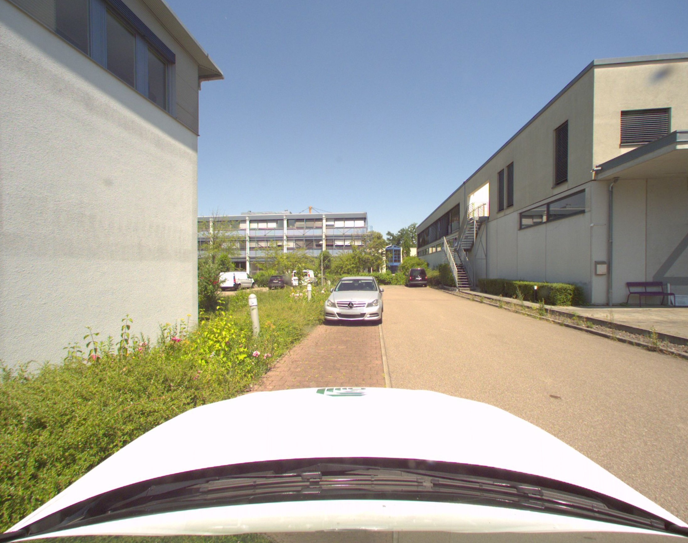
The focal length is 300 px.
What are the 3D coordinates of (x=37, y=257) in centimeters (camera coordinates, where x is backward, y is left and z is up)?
(-562, 581, 26)

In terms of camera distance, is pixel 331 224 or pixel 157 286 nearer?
pixel 157 286

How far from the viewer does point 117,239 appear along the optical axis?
7312 mm

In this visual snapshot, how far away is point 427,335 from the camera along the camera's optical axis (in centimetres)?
743

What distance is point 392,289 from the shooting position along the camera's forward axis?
2738 cm

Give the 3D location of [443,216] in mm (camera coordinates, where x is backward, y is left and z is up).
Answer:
(-37143, -11957, 6552)

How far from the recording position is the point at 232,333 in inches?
171

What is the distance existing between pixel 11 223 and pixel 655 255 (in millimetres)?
18546

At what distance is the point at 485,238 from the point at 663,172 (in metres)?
11.9

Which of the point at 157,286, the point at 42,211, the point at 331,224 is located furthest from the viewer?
the point at 331,224

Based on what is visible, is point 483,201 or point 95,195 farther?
point 483,201

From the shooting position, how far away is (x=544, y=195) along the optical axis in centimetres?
1497

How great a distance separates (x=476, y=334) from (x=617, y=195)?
9180mm

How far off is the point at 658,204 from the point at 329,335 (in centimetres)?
1323

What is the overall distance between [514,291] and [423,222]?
36.3 metres

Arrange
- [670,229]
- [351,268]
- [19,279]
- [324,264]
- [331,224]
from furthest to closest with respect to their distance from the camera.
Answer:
1. [331,224]
2. [351,268]
3. [324,264]
4. [670,229]
5. [19,279]

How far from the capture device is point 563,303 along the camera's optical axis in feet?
39.2

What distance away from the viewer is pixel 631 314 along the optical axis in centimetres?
959

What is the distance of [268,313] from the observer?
802cm

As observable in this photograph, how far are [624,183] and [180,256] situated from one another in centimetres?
1610

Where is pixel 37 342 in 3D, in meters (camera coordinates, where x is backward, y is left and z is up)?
(-5.61, 5.80, -1.32)

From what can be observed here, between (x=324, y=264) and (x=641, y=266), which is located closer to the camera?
(x=641, y=266)

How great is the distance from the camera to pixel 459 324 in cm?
906
